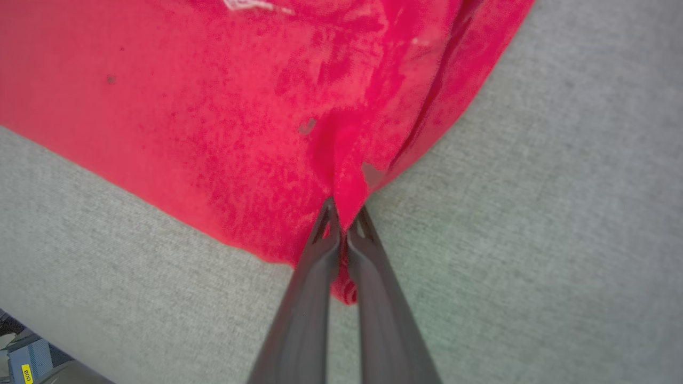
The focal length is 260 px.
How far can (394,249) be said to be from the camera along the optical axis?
0.098 m

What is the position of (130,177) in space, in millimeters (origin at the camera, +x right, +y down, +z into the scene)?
(-88, -5, 108)

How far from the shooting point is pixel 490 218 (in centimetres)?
9.4

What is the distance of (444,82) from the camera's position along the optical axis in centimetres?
9.0

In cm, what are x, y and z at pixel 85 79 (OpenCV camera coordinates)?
(-10.4, -4.5, 10.2)

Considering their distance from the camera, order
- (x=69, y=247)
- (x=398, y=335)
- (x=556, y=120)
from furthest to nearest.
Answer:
(x=69, y=247) → (x=556, y=120) → (x=398, y=335)

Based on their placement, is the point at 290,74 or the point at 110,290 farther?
the point at 110,290

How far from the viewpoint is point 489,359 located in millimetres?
100

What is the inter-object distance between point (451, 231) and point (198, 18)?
0.122 meters

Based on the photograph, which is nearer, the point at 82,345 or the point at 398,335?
the point at 398,335

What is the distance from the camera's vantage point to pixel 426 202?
0.313ft

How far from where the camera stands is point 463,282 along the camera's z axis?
0.097 m

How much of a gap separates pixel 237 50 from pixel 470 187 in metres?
0.099

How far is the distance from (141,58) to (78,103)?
3.7cm

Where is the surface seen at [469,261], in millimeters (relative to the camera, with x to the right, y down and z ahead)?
(49, 27, 96)

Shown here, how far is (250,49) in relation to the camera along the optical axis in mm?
95

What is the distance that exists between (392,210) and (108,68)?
0.413 ft

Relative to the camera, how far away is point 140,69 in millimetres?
99

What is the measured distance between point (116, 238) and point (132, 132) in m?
0.047

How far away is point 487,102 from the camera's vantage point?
0.091 meters

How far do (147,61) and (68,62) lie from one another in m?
0.038

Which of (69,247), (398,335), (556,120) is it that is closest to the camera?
(398,335)
